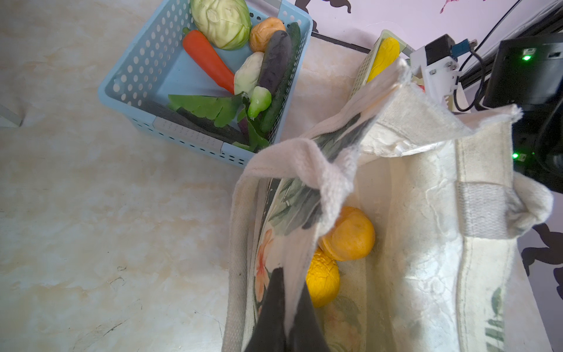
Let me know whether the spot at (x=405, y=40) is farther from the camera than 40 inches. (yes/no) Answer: No
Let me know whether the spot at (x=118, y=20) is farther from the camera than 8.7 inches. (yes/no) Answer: Yes
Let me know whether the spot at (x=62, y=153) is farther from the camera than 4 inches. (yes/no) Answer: Yes
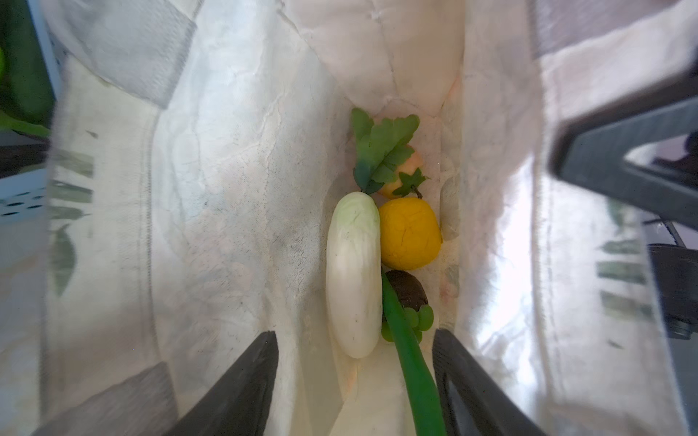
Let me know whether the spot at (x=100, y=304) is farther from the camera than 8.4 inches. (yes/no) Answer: No
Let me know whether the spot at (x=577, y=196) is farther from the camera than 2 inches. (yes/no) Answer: Yes
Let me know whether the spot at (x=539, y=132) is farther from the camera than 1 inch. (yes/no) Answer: Yes
